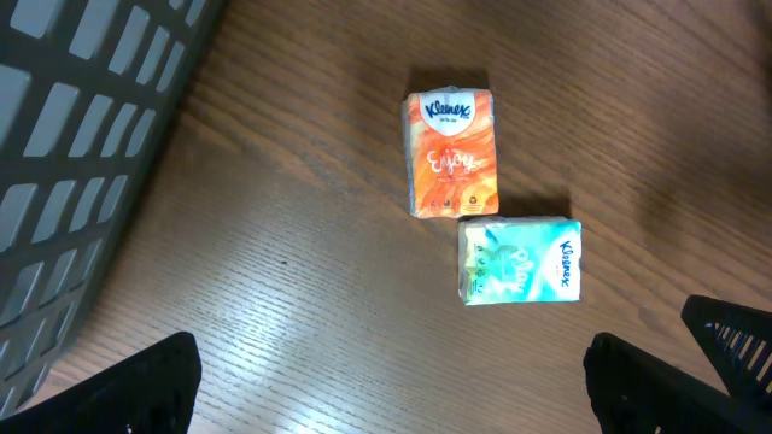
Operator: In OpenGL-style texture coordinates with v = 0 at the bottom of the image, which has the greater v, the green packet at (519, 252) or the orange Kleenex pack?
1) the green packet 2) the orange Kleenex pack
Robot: 2
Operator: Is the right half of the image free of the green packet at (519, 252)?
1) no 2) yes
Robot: 1
